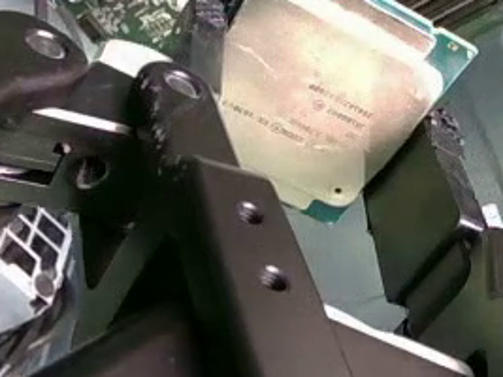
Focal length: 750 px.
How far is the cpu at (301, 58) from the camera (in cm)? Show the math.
True size ~ 4.5 cm
Endpoints: (233, 0), (402, 144)
Apparent size = sqrt((402 - 233)**2 + (144 - 0)**2) = 222 px
Depth = focal length * true size / apparent size = 750 * 4.5 / 222 = 15.2 cm
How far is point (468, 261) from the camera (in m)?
0.122
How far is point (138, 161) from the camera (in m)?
0.109
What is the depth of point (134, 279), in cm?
9.5
